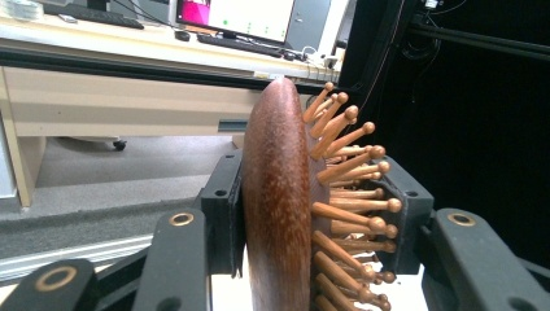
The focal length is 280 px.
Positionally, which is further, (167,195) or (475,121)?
(167,195)

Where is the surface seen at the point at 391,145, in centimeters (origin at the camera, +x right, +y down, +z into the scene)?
(59.5, -5.0, 144.8)

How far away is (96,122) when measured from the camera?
1.15 m

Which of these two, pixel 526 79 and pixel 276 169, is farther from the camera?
pixel 526 79

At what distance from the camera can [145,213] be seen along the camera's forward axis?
1288mm

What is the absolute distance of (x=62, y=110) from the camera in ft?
3.52

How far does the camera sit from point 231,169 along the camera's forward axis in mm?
94

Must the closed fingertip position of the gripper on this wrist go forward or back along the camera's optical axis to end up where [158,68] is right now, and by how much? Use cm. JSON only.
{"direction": "forward", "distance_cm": 75.2}

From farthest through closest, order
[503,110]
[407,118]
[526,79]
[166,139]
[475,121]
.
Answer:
1. [166,139]
2. [407,118]
3. [475,121]
4. [503,110]
5. [526,79]

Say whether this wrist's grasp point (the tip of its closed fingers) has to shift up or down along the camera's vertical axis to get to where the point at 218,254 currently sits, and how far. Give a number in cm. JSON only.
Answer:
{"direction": "down", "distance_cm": 2.1}

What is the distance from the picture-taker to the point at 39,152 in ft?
4.50

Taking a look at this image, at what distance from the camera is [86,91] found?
107.2 cm

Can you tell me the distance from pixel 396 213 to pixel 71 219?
141.5 cm

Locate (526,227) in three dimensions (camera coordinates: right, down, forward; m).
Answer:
(0.867, 0.249, 0.968)

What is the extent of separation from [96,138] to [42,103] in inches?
24.47

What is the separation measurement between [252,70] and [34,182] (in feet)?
3.62

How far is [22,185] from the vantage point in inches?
44.09

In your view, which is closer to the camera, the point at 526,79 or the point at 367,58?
the point at 526,79

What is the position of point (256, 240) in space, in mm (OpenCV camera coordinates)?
(-5, 22, 71)

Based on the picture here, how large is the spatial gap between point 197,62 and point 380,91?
0.81 m

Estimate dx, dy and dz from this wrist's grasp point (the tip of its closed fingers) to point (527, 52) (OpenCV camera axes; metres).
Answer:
(0.771, -0.327, 0.754)

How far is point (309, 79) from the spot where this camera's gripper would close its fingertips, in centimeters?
144.3

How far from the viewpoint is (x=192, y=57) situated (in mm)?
1129

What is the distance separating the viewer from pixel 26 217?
1119 mm

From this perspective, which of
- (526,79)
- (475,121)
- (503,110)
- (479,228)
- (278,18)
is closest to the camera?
(479,228)

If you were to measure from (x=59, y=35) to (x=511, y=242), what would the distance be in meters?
1.71

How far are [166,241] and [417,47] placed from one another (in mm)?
1411
